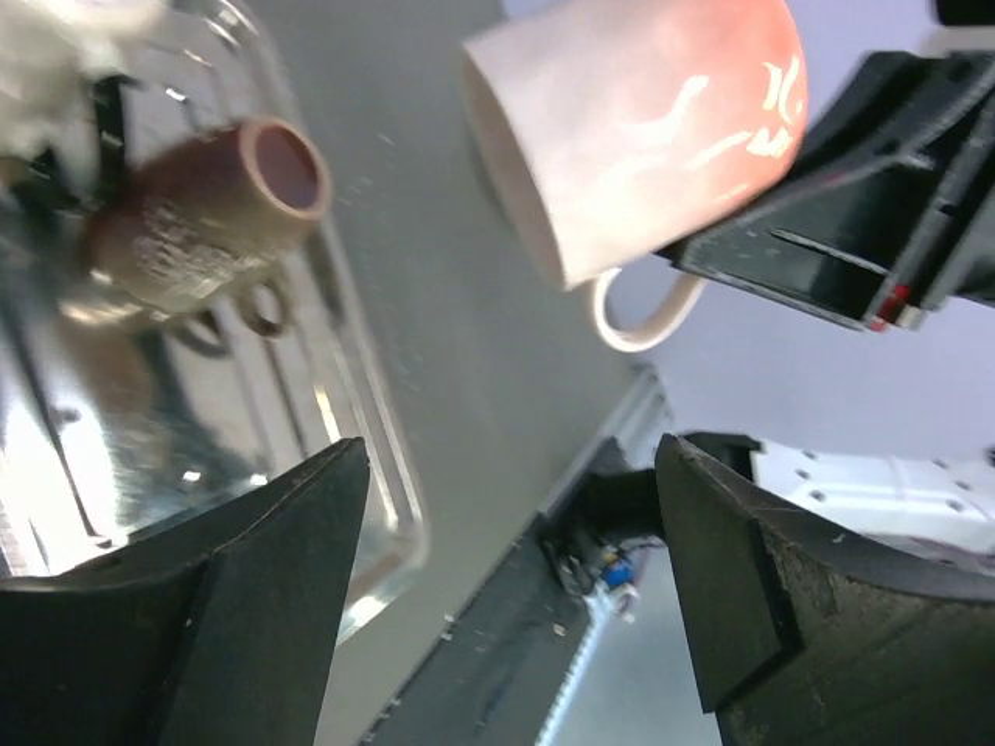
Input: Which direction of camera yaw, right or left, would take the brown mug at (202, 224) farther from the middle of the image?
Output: right
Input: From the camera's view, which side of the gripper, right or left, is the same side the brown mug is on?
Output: left
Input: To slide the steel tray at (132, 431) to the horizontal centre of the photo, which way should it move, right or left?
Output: right
